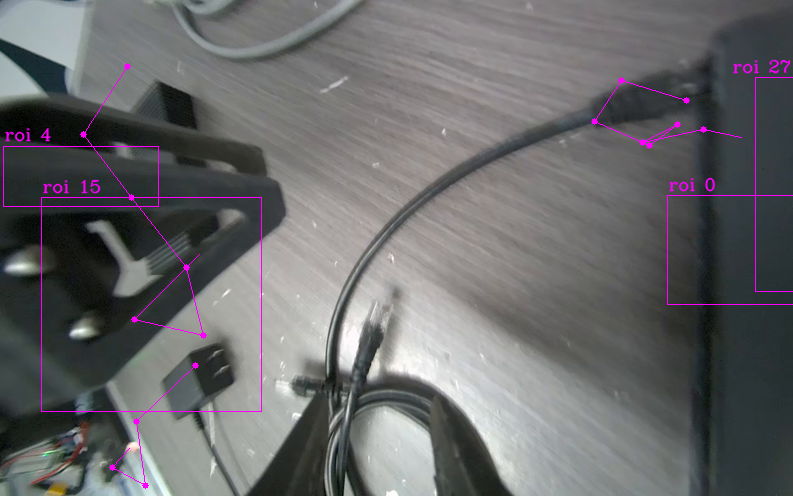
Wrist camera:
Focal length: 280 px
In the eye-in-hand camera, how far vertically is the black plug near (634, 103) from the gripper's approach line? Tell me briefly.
Around 9 centimetres up, I think.
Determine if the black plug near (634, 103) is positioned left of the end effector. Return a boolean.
False
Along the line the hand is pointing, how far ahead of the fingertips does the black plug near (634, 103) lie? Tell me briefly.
The black plug near (634, 103): 5 centimetres.
